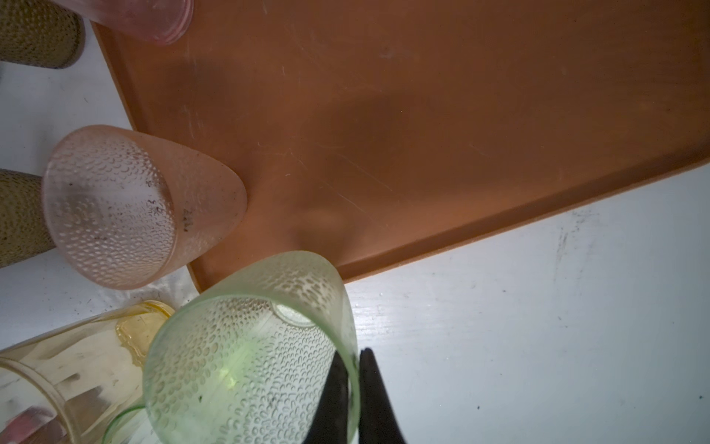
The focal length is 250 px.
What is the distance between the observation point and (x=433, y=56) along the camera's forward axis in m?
0.164

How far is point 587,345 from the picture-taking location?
0.184m

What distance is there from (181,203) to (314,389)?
10.3 centimetres

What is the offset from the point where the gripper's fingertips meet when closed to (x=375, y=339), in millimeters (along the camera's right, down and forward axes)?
(19, 40, 106)

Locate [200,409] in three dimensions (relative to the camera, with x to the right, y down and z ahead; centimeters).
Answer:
(-6.0, 7.0, 9.7)

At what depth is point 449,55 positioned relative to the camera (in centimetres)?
16.4

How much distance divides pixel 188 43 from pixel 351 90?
12.4 centimetres

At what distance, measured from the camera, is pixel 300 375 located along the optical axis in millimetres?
127

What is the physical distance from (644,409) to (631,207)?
14.5cm

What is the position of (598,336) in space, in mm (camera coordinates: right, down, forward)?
(179, 81, 182)

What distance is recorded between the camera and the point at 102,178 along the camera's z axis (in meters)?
0.138

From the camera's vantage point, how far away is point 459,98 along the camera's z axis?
16.6 centimetres

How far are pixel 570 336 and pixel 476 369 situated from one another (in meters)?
0.072

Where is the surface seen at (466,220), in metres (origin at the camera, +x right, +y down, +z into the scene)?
(0.079, 0.001, 0.177)

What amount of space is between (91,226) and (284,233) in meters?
0.106

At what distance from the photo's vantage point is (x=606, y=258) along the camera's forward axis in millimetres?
174

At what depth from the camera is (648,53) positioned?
0.500 feet

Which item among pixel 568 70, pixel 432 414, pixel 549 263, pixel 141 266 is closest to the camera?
pixel 141 266

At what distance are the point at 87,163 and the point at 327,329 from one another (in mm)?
147

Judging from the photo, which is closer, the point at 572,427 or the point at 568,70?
the point at 568,70

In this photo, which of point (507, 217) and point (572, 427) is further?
point (572, 427)

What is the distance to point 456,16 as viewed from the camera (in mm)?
160

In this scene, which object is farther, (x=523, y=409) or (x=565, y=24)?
(x=523, y=409)

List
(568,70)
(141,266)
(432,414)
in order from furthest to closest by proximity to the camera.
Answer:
(432,414)
(568,70)
(141,266)

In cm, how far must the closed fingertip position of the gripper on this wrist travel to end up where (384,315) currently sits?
10.7

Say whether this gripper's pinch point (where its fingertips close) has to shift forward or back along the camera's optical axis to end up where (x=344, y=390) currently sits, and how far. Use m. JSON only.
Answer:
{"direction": "back", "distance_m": 0.022}

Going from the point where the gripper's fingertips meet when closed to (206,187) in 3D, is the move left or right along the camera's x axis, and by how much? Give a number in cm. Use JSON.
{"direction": "left", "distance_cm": 8.0}
